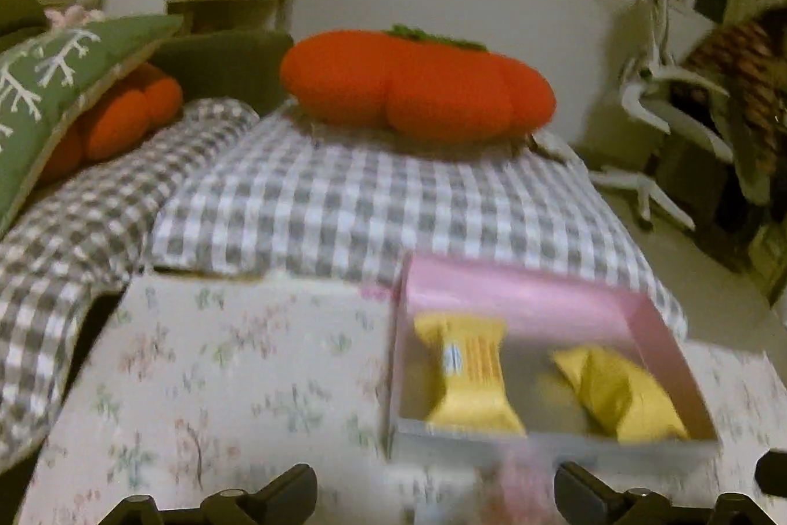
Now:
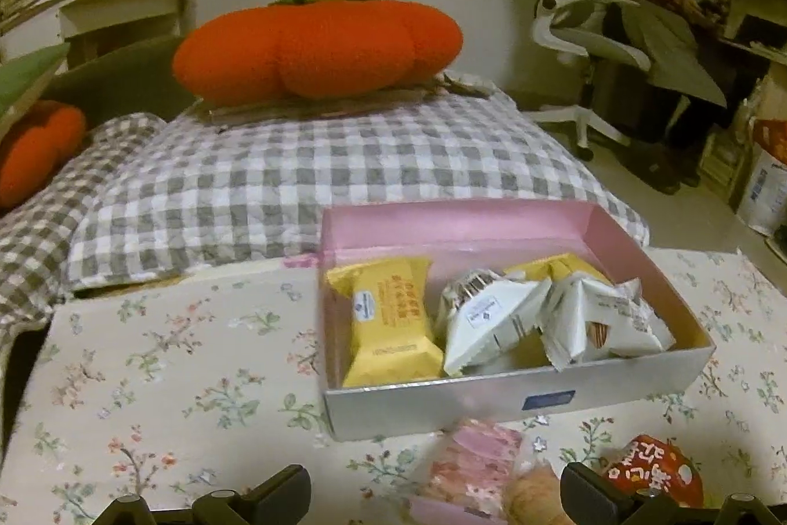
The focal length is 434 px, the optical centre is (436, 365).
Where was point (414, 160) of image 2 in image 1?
[494, 221]
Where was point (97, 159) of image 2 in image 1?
[189, 137]
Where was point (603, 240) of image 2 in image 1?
[645, 331]
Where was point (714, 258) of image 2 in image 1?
[741, 358]
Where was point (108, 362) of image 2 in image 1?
[181, 344]
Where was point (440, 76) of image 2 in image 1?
[527, 136]
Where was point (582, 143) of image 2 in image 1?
[644, 214]
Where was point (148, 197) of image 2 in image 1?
[243, 196]
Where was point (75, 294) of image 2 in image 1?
[154, 268]
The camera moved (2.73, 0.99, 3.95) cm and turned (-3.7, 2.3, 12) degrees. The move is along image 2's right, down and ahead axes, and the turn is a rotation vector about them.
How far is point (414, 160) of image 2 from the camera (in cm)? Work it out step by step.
Same point in image 1: (494, 221)
Lens distortion: too large to triangulate
Estimated depth ≈ 35.7 cm
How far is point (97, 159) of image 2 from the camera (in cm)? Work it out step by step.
Same point in image 1: (189, 137)
Lens distortion: too large to triangulate
Estimated depth ≈ 38.9 cm
